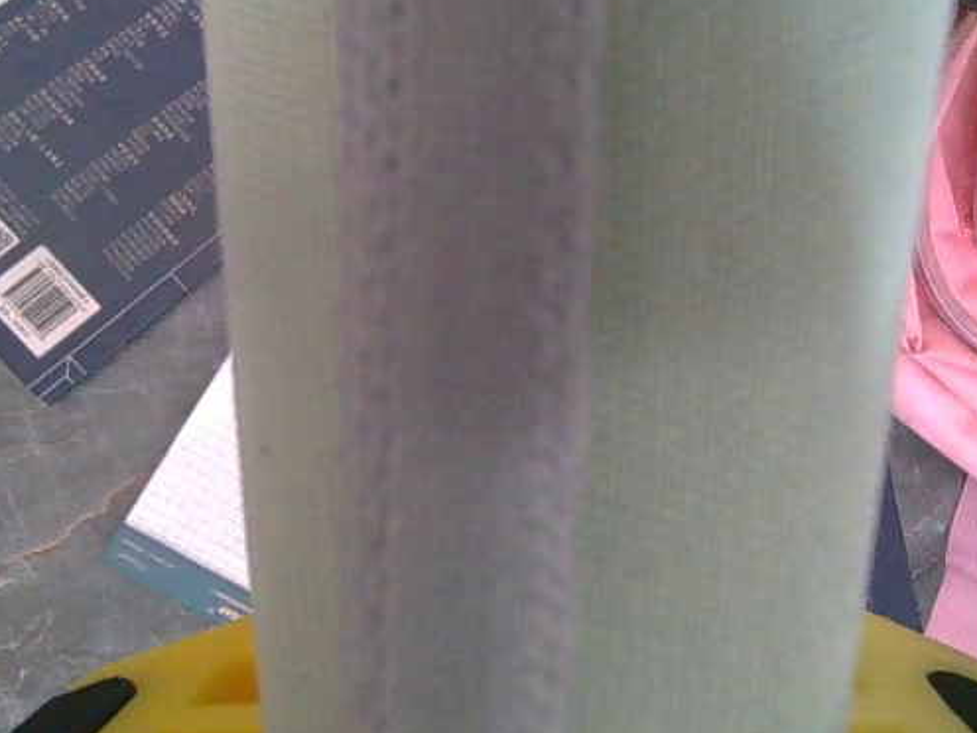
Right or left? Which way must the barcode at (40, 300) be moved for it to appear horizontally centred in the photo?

right

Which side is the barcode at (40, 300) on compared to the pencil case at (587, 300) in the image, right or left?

left

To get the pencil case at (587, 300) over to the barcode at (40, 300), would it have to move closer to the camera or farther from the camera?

farther

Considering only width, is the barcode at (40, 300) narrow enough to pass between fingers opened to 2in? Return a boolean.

True

